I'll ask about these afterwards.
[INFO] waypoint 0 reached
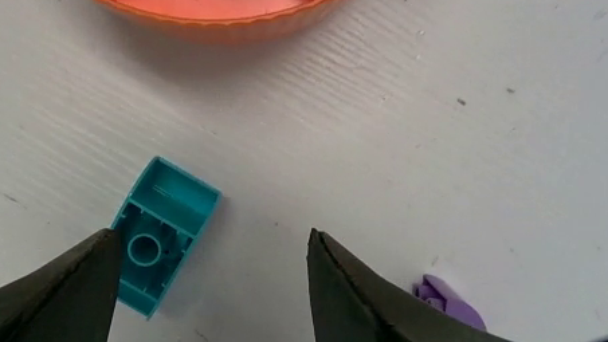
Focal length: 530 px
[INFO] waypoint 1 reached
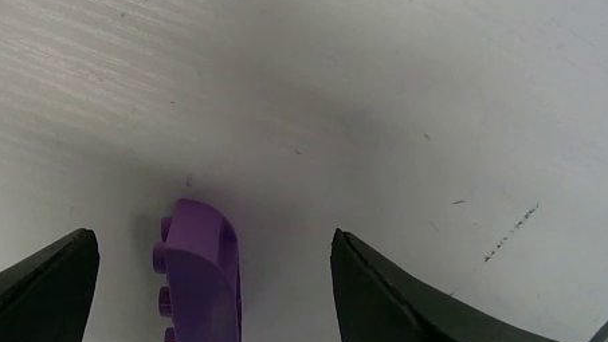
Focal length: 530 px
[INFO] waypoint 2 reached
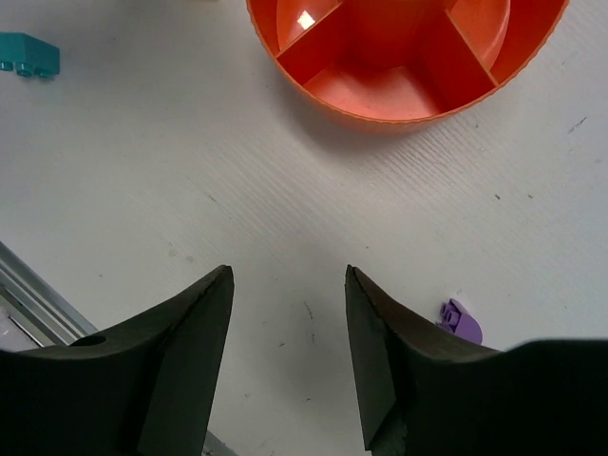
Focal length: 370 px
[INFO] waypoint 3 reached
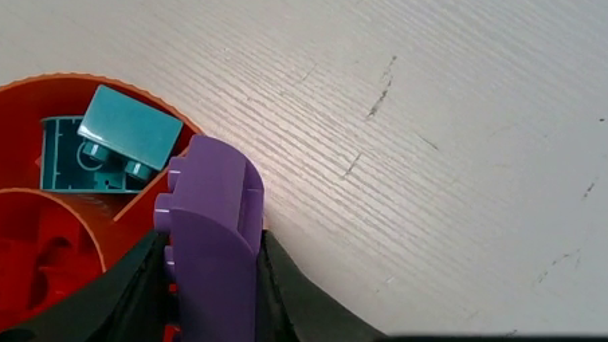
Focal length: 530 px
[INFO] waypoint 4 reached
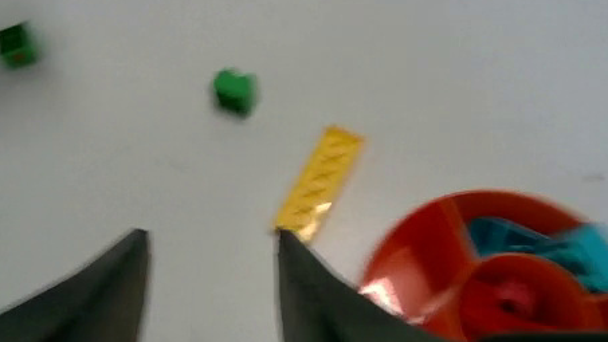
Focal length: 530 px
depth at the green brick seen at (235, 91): 41.5 centimeters
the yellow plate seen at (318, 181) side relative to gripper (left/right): right
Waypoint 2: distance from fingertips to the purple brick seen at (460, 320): 15.4 centimeters
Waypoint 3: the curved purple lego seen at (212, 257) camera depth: 12.5 centimeters
